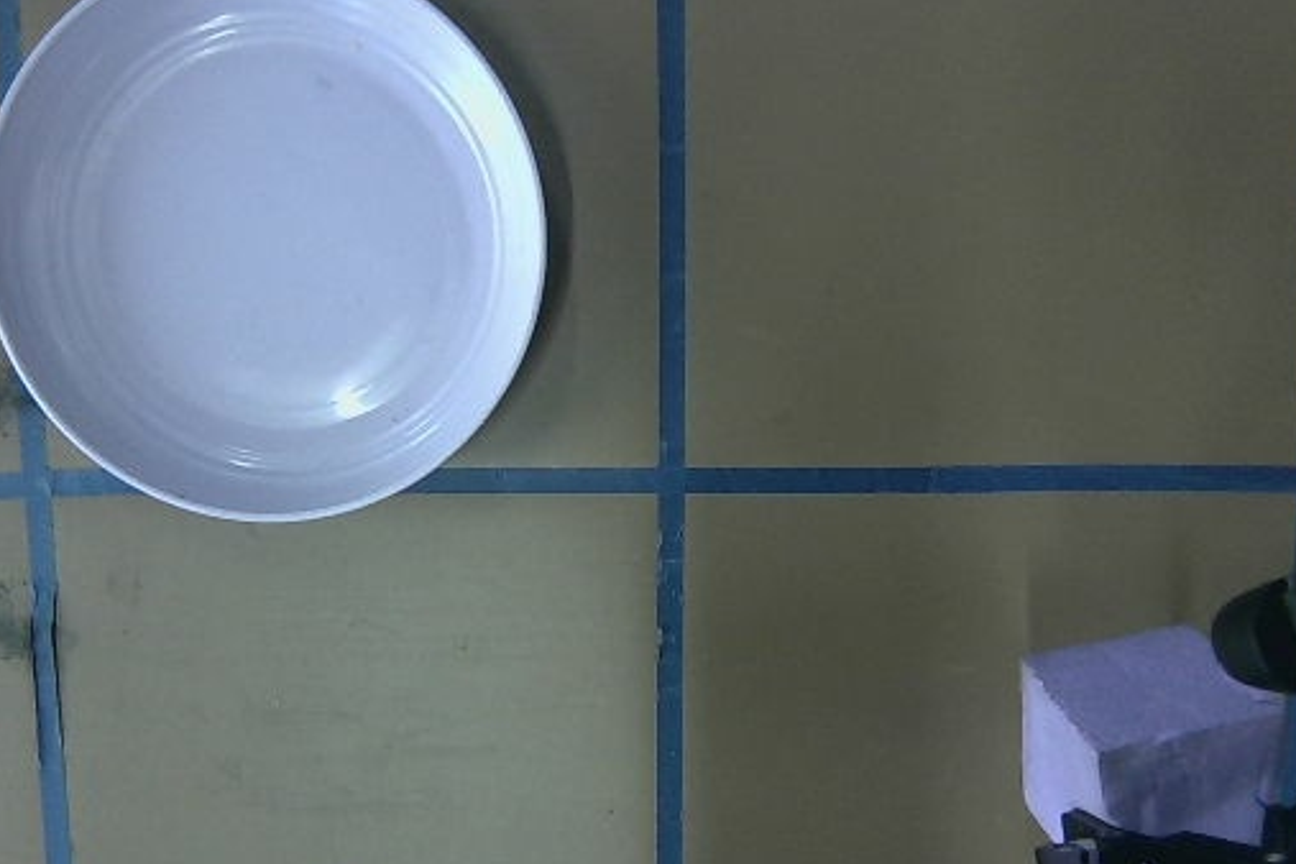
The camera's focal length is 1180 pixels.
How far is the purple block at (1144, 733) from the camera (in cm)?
38.0
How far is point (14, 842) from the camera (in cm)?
46.4
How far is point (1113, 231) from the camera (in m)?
0.431
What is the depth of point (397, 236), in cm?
43.3
